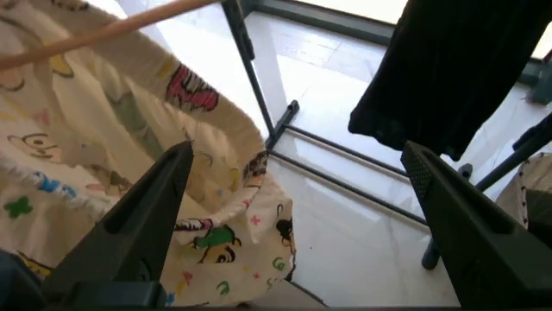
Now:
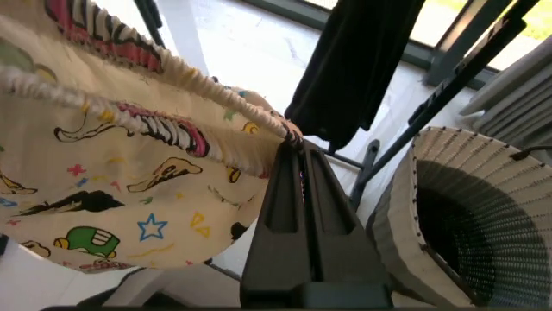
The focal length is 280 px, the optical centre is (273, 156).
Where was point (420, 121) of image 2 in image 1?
[530, 147]
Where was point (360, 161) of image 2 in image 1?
hidden
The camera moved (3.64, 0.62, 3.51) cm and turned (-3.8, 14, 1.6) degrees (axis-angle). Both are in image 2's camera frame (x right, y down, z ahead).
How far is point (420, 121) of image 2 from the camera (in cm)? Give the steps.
In image 1: (530, 147)
Lens distortion: too large to triangulate
Estimated depth ≈ 66.5 cm
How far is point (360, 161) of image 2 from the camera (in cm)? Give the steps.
In image 1: hidden, so can't triangulate
Estimated depth ≈ 116.2 cm
